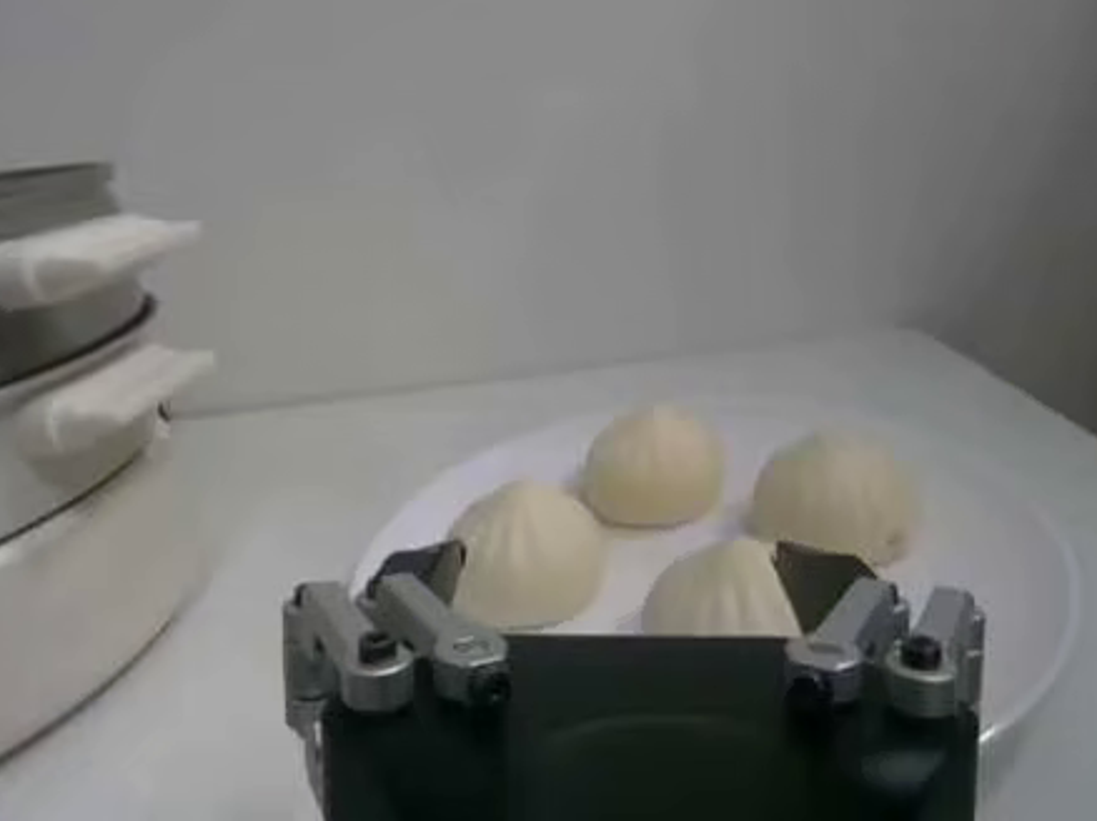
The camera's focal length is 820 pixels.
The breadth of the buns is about 7.5 cm.
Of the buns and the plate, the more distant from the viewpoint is the buns.
